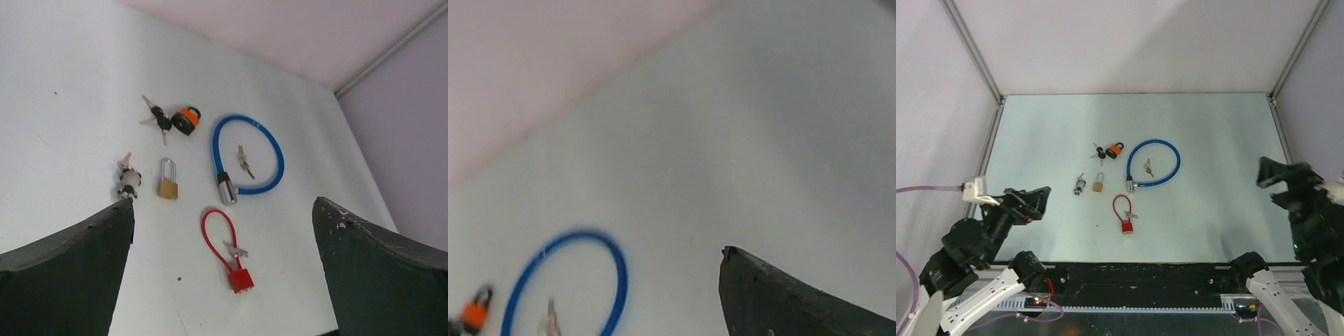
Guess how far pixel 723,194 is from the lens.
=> 597 millimeters
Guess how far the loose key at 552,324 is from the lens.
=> 600 millimeters
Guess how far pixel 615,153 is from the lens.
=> 717 millimeters
